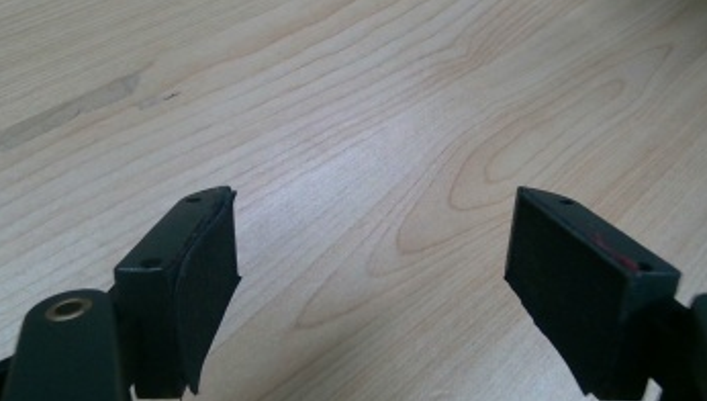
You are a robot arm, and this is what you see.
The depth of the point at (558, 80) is 22.0 cm.
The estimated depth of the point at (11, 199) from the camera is 15.0 cm.
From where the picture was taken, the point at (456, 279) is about 16.3 cm away.
